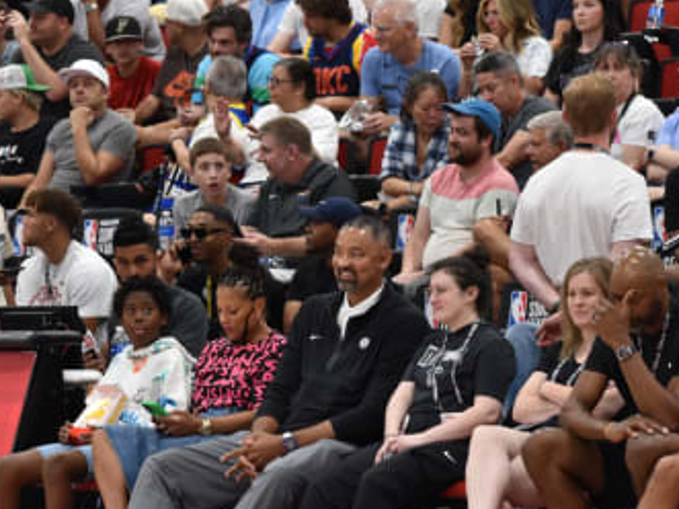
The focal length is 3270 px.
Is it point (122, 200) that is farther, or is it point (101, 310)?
point (122, 200)

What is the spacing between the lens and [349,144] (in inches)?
766

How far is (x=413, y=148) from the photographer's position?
57.9ft

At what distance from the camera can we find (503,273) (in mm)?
15262

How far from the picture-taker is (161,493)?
12.9 metres

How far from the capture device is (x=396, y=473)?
39.7 feet

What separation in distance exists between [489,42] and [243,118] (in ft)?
5.25

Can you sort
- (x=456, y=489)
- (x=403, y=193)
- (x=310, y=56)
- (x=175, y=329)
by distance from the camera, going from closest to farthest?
(x=456, y=489) → (x=175, y=329) → (x=403, y=193) → (x=310, y=56)

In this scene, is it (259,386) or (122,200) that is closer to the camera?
(259,386)

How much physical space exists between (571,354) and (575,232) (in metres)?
1.50

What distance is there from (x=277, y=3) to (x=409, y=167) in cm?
546

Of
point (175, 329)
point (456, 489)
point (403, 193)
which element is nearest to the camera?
point (456, 489)

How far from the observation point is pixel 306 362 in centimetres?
1345

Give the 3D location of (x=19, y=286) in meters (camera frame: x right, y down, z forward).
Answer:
(-1.62, 0.16, 16.58)

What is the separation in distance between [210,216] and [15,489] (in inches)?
115

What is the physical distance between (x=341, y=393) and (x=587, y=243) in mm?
1436

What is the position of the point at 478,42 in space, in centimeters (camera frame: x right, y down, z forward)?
(80, -122, 1884)

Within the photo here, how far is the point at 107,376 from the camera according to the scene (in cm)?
1395

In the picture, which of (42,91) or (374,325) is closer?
(374,325)

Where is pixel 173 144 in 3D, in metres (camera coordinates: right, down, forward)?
(-0.97, -0.64, 19.17)

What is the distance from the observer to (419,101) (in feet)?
56.4

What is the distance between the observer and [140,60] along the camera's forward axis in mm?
22070

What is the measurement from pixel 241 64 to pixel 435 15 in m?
2.18
